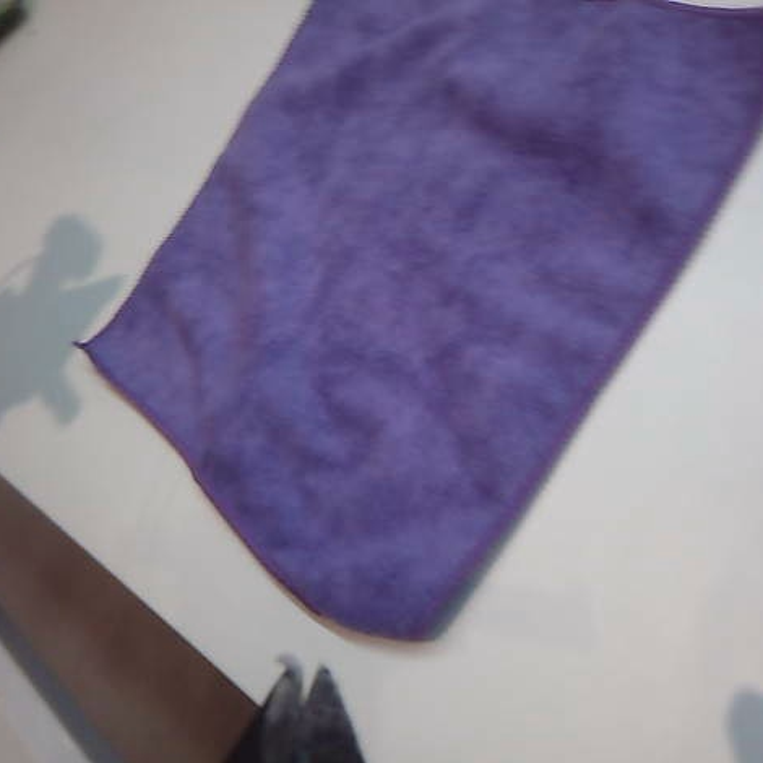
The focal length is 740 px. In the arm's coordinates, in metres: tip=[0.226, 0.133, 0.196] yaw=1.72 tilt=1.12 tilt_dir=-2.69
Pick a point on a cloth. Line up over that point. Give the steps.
Cloth: at (452, 210)
Where the gripper would land: (650, 741)
Error right in the image ≈ -0.056 m
Error up in the image ≈ 0.225 m
Image right, in the arm's axes = (cos(yaw), sin(yaw)) = (cos(1.72), sin(1.72)) = (-0.149, 0.989)
Image up, in the arm's axes = (-sin(yaw), cos(yaw)) = (-0.989, -0.149)
Move = error right × image right + error up × image up = -0.056 × (-0.149, 0.989) + 0.225 × (-0.989, -0.149) = (-0.214, -0.089) m
Target = tip + move = (0.226, 0.133) + (-0.214, -0.089) = (0.012, 0.044) m
Length of the move = √((-0.214)² + (-0.089)²) = 0.232 m
Lined up before the move (within 0.02 m)? 0.232 ≥ 0.02, so no
